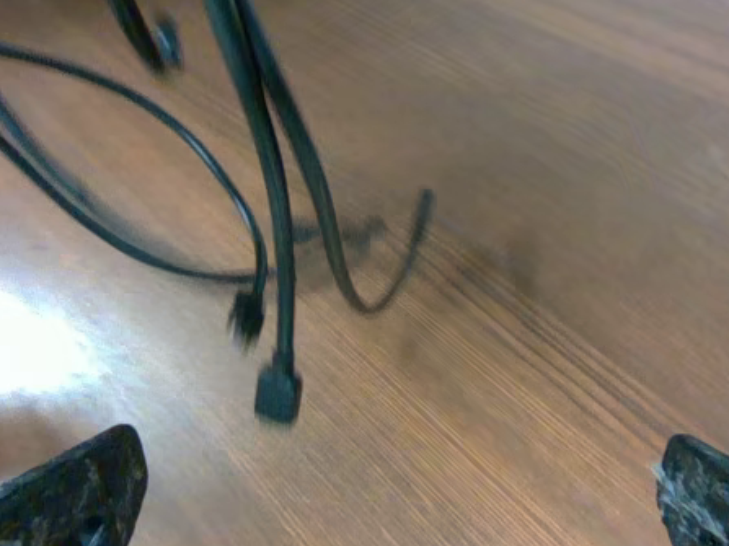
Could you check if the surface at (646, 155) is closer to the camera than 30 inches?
Yes.
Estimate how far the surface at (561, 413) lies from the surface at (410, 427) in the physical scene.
Approx. 3.7 inches.
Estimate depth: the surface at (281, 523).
Approx. 12.5 inches.
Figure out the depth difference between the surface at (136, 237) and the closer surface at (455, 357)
Approx. 4.5 inches.
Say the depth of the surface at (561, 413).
Approx. 12.3 inches.
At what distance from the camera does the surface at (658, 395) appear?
Approx. 12.0 inches.
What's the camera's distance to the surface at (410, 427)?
Approx. 13.0 inches.
